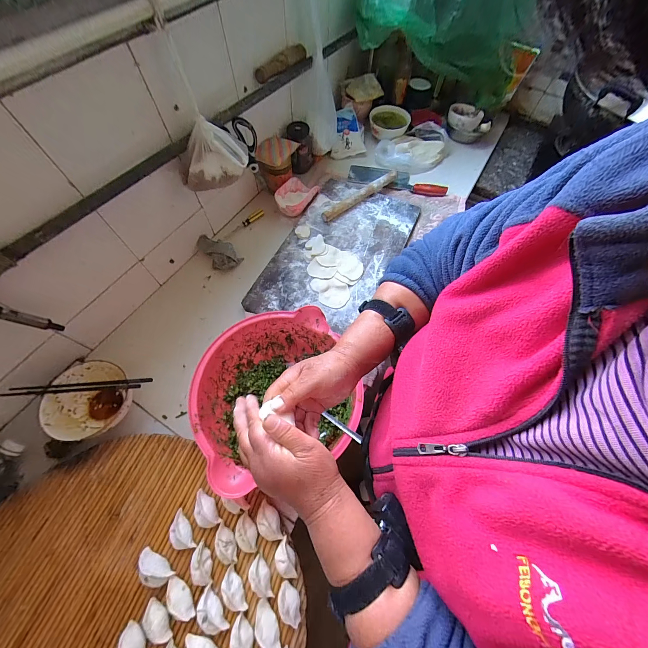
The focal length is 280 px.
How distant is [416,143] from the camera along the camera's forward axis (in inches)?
38.34

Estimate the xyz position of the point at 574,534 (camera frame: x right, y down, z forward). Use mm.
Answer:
(138, 116, 155)

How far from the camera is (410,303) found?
1.240 ft

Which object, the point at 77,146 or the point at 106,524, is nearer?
the point at 106,524

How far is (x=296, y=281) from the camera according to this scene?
26.56 inches

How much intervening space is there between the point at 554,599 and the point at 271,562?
0.413 m

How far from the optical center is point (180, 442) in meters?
0.504

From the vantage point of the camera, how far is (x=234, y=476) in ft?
1.450

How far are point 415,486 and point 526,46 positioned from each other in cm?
147.3

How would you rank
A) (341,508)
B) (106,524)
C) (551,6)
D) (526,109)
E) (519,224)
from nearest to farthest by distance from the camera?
(519,224)
(341,508)
(106,524)
(551,6)
(526,109)

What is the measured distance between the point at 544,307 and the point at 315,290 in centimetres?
50.0

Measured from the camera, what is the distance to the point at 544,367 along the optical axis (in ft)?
0.636

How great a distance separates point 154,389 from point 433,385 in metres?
0.546

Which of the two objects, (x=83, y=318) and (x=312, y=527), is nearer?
(x=312, y=527)

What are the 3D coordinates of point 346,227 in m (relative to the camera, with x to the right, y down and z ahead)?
(0.062, -0.264, 0.770)

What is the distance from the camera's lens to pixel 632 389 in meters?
0.155

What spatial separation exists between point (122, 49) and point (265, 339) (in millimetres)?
503

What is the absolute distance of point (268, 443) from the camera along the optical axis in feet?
0.955

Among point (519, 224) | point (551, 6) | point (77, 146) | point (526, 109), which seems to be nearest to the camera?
point (519, 224)

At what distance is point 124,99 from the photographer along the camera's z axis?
0.476m

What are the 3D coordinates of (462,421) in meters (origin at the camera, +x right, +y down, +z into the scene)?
(0.117, 0.082, 0.236)

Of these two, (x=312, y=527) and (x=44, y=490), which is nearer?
(x=312, y=527)

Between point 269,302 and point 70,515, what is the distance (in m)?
0.494
